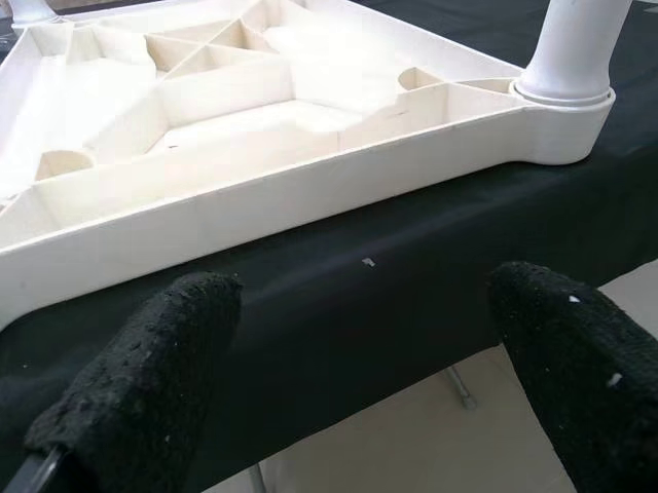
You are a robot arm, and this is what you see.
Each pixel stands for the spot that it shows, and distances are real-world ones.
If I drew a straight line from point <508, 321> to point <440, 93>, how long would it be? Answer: Around 0.17 metres.
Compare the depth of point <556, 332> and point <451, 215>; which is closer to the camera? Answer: Point <556, 332>.
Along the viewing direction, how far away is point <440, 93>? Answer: Around 0.23 metres.
